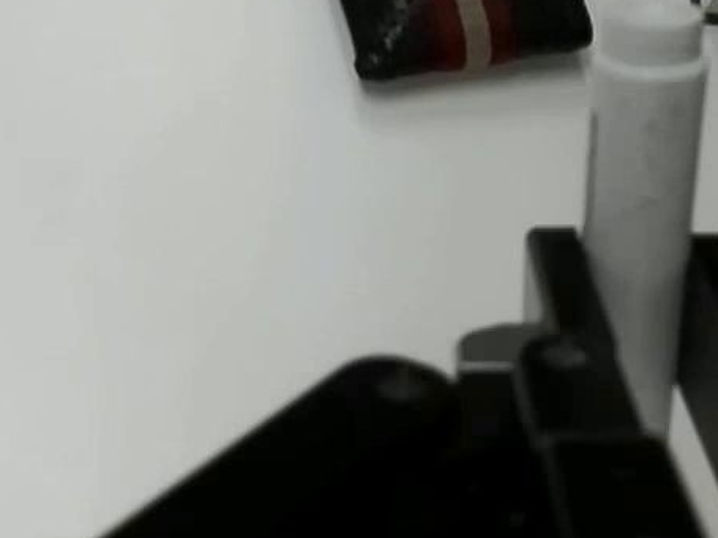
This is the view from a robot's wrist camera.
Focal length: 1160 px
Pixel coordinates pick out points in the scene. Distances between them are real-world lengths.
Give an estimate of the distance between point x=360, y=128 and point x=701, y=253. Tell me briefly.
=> I get 268 mm.
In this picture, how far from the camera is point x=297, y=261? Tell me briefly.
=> Somewhere near 392 mm.
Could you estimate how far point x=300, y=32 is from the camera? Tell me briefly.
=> I'd say 429 mm.
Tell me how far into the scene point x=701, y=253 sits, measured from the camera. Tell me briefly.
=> It's roughly 157 mm from the lens.
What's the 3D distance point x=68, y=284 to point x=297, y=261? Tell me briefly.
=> Around 74 mm, point to point.
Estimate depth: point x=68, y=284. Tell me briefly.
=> Approximately 379 mm.
